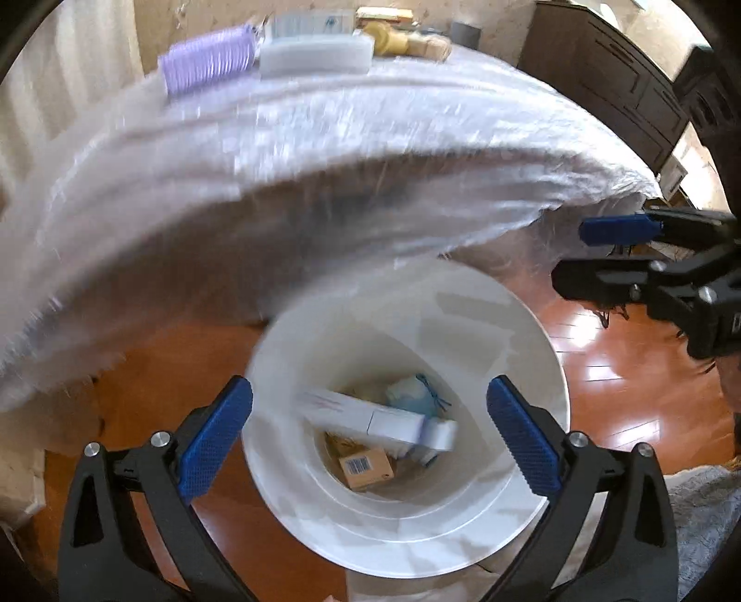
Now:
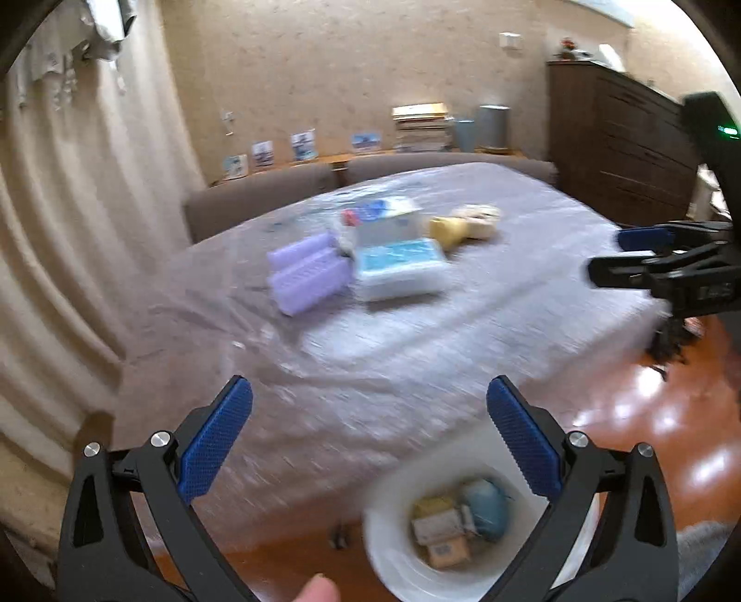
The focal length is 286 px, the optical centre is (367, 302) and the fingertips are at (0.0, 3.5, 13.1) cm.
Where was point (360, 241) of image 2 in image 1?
[276, 35]
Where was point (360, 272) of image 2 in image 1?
[264, 44]
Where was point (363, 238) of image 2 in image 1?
[281, 32]
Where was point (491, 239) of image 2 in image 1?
[432, 59]
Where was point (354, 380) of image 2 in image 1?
[221, 118]
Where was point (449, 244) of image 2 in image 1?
[382, 51]
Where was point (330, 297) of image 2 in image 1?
[225, 76]
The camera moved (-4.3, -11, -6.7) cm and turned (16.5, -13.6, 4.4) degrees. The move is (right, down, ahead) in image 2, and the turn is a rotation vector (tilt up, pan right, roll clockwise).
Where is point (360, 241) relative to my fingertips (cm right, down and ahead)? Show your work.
Same point in image 1: (276, 35)
Lens distortion: too large to triangulate
Depth ~ 29.4 cm
Right of the camera = (x - centre x) * depth / focal length = (360 - 367) * 29.4 / 286 = -0.7 cm
Down from the camera = (y - centre y) * depth / focal length = (241 - 302) * 29.4 / 286 = -6.3 cm
Offset = (right, down, depth) - fingertips = (-0.7, -6.3, 29.4) - (0.0, 3.5, 13.1) = (-0.7, -9.8, 16.3) cm
Between the fingers? no
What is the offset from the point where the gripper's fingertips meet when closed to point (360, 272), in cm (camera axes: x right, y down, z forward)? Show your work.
Same point in image 1: (264, 44)
Lens distortion: too large to triangulate
Depth ~ 26.4 cm
Right of the camera = (x - centre x) * depth / focal length = (360 - 367) * 26.4 / 286 = -0.6 cm
Down from the camera = (y - centre y) * depth / focal length = (272 - 302) * 26.4 / 286 = -2.8 cm
Offset = (right, down, depth) - fingertips = (-0.6, -2.8, 26.4) - (0.0, 3.5, 13.1) = (-0.6, -6.3, 13.3) cm
Between the fingers? no
